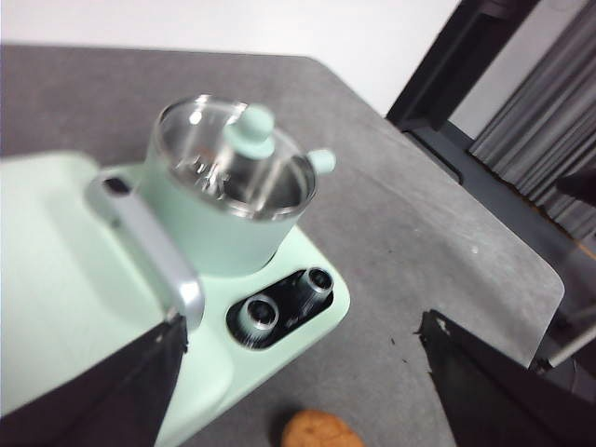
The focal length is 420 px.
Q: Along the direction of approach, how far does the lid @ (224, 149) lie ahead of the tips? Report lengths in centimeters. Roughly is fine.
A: 27 centimeters
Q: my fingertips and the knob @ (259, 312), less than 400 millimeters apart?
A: yes
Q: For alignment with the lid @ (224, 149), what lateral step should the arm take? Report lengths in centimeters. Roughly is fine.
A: left 7 centimeters
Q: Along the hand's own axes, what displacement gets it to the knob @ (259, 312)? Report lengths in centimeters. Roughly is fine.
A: left 4 centimeters / down 13 centimeters / forward 22 centimeters
